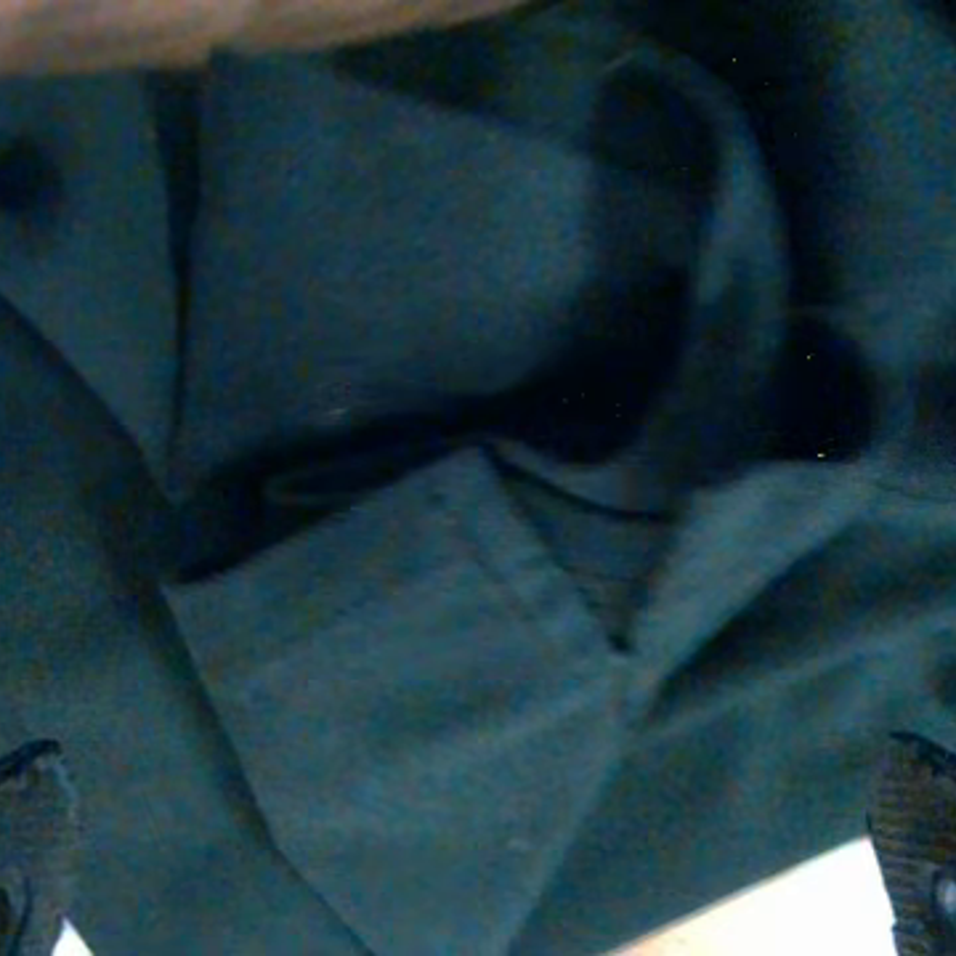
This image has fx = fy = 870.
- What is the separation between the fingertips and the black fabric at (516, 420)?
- Around 0.079 m to the black fabric at (516, 420).
